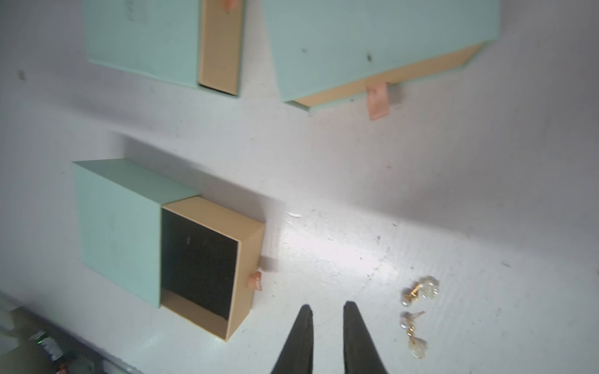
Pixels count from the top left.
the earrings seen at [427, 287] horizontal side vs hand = right
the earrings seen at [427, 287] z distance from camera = 14cm
